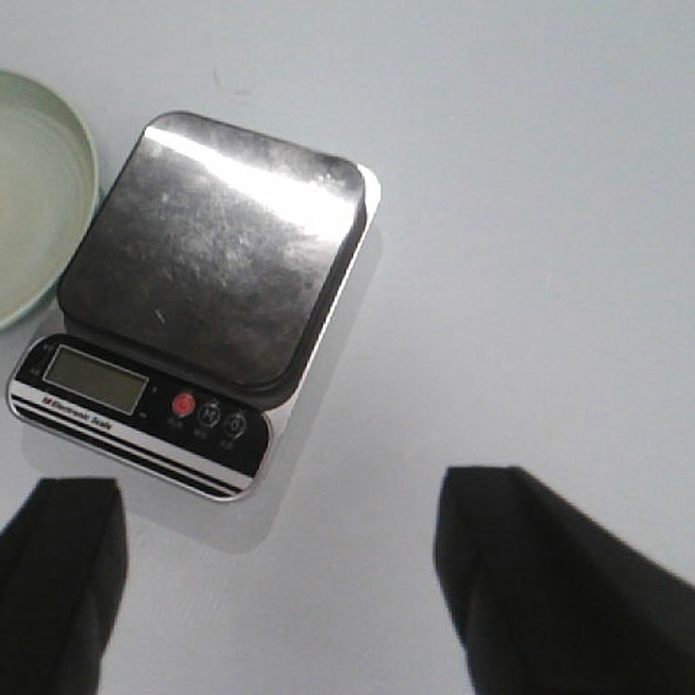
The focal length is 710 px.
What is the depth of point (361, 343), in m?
0.394
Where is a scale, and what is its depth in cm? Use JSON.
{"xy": [201, 281], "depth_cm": 37.6}
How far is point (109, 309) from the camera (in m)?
0.376
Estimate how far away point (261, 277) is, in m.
0.374
